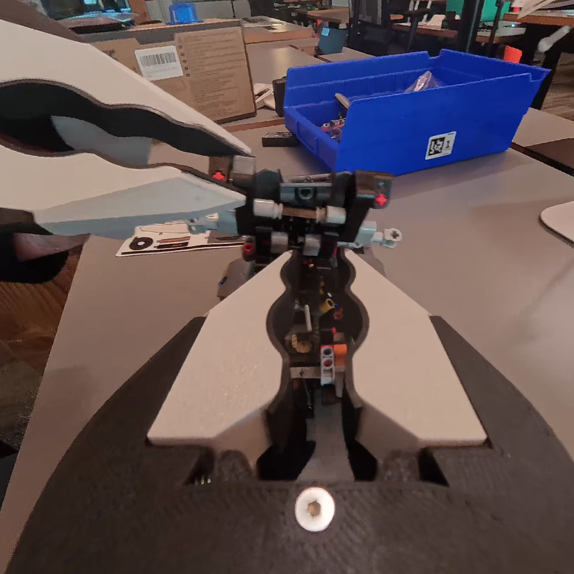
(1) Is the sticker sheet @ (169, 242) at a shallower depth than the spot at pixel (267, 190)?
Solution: No
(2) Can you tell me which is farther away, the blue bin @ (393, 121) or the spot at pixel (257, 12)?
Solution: The spot at pixel (257, 12)
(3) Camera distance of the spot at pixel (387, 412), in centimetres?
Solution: 6.6 cm
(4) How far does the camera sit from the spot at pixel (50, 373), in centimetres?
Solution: 25.0 cm
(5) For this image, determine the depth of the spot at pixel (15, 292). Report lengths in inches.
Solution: 23.4 in
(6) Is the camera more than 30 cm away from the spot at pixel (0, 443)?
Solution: Yes
